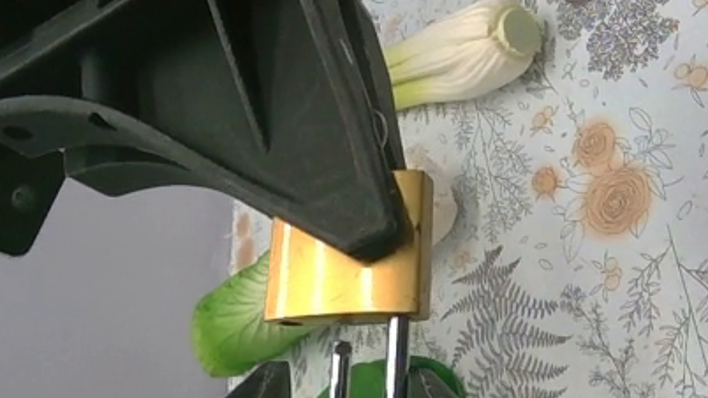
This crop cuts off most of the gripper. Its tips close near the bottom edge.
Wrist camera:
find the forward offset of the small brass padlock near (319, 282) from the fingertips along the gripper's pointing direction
around 0.5 in
